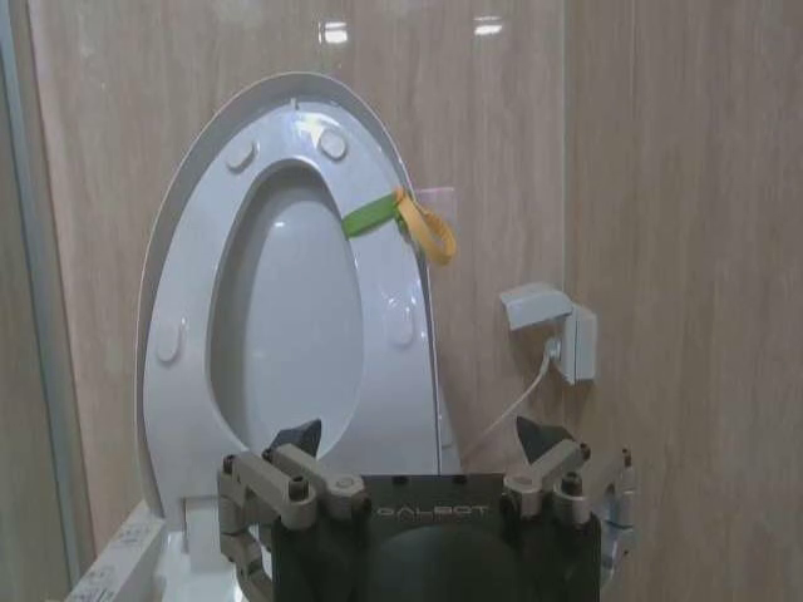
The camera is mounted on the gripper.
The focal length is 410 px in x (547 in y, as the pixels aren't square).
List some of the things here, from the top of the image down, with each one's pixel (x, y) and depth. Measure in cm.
- green and yellow strap: [425, 227]; 49.8 cm
- white wall outlet box: [532, 304]; 72.1 cm
- white toilet: [259, 315]; 59.0 cm

